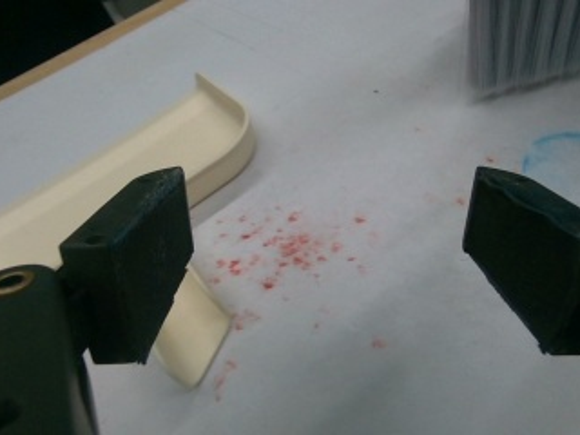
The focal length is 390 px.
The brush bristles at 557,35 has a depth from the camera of 18.7 centimetres.
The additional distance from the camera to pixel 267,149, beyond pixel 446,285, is 7.7 centimetres.
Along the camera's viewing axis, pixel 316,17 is 31.2 centimetres out.
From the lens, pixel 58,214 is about 23.6 centimetres away.
